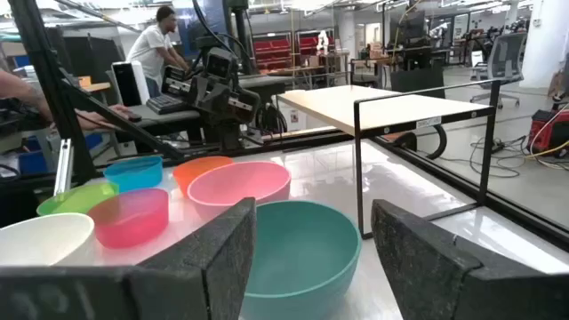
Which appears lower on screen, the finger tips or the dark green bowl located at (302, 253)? the dark green bowl located at (302, 253)
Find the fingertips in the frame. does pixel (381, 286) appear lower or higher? lower
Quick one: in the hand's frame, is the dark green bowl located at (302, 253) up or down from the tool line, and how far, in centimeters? down: 16.8
